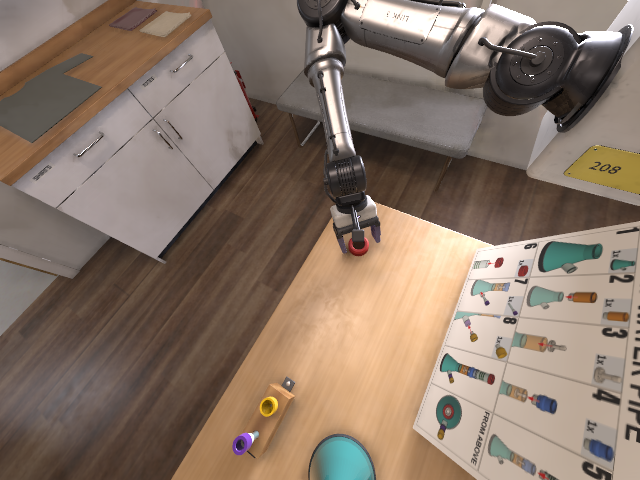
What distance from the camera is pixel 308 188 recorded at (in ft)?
5.974

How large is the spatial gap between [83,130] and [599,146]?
1.620m

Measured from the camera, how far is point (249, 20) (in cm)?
173.5

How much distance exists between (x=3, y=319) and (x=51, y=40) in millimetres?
1802

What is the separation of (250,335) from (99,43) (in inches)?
68.22

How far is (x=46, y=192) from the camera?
1.044 meters

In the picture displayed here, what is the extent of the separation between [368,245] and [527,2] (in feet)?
4.220

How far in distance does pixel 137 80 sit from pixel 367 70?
1.280 m

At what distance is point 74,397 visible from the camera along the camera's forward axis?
4.639 ft

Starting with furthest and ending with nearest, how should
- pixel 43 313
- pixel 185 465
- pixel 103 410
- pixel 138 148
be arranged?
pixel 43 313 > pixel 103 410 > pixel 138 148 > pixel 185 465

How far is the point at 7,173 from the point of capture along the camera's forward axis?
0.918 metres

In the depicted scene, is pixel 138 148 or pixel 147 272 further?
pixel 147 272

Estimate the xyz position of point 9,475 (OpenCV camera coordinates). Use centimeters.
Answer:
(-159.6, 121.0, 129.0)

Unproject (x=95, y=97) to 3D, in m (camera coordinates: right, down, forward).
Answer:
(-0.952, -0.604, 1.064)

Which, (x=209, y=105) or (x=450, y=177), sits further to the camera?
(x=450, y=177)

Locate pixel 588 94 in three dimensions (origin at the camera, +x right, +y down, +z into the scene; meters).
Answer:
(0.360, -0.195, 0.336)

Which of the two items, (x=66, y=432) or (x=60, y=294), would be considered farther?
(x=60, y=294)

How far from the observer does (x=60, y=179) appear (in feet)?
3.497

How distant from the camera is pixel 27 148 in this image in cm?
97.0

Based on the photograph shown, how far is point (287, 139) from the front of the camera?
6.818 feet

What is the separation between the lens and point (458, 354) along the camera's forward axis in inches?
19.32

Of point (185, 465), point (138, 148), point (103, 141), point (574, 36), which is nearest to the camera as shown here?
point (574, 36)

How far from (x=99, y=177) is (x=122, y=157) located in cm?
14.0
